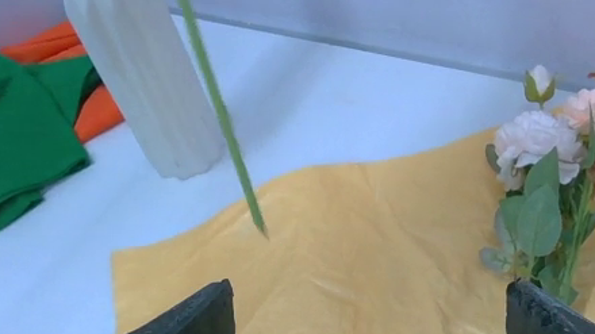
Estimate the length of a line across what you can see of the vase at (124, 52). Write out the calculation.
Actual size ≈ 7.8 cm
Endpoints: (96, 68), (175, 26)
Size in the image = √((175 − 96)² + (68 − 26)²) = 89 px
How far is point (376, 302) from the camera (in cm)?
48.4
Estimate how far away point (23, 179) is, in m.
0.62
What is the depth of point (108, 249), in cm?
56.4
